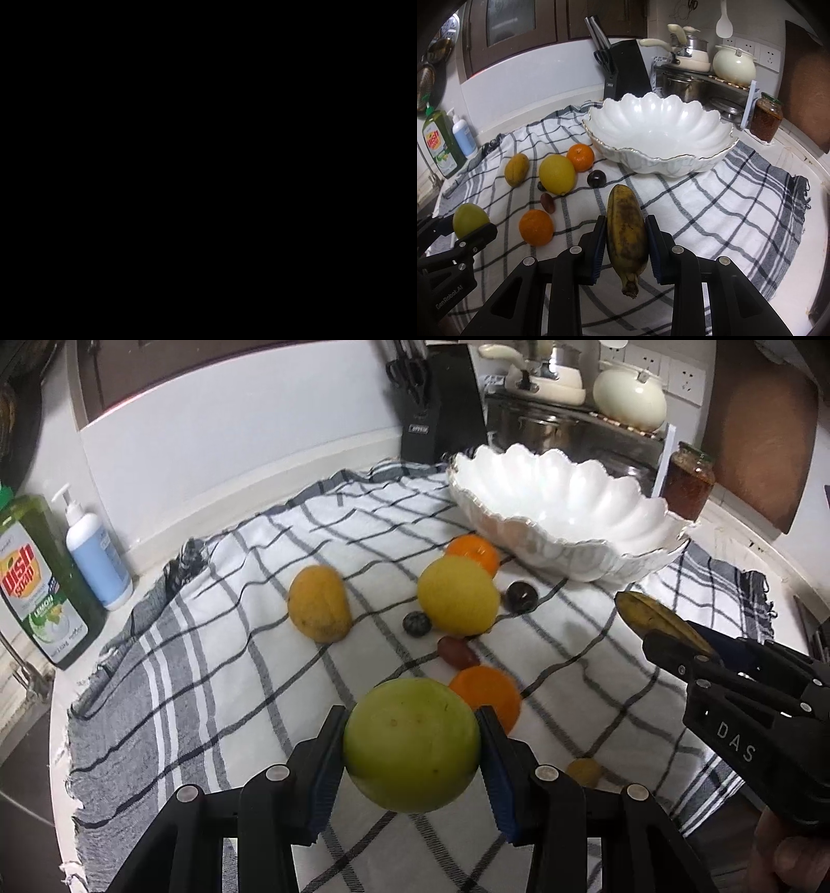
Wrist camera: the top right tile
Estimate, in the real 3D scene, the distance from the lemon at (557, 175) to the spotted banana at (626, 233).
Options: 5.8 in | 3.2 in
5.8 in

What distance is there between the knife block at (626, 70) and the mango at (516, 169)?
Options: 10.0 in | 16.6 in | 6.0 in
16.6 in

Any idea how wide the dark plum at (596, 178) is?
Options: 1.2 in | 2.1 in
1.2 in

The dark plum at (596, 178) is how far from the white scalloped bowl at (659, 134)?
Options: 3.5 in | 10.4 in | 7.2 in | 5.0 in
7.2 in

